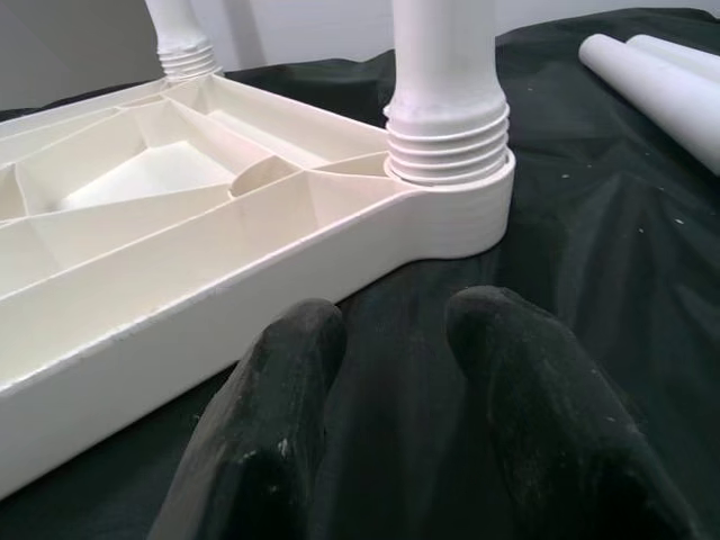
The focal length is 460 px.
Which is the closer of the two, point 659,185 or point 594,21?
point 659,185

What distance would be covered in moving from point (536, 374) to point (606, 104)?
0.305 m

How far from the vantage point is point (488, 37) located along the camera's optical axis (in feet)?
0.503

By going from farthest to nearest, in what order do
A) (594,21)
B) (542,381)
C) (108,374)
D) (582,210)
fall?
(594,21) → (582,210) → (108,374) → (542,381)

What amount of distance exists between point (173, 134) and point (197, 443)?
329 mm

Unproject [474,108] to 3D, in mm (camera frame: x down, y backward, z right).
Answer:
(-55, -159, 40)

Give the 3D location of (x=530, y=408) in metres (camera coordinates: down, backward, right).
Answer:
(0.021, -0.065, 0.025)

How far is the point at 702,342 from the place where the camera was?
0.139 metres

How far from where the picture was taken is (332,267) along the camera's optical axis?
0.529ft

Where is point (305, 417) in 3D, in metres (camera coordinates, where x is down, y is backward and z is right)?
(0.021, -0.062, -0.007)

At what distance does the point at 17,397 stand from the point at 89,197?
0.650 ft

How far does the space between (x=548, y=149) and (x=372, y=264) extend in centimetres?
14.7

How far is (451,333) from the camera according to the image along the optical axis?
9.7 cm

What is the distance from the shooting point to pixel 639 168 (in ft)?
0.753

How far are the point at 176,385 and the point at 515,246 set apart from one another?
140 millimetres

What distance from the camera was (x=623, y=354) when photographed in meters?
0.140

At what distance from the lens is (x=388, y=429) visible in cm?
13.1

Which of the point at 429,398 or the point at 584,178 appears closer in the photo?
the point at 429,398

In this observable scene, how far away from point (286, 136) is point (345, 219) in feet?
0.541

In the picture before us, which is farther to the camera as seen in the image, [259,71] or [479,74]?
[259,71]

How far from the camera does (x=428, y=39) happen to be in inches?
5.93

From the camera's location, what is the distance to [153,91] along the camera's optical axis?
36.3cm

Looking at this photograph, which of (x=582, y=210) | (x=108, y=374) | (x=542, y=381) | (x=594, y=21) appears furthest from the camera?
(x=594, y=21)
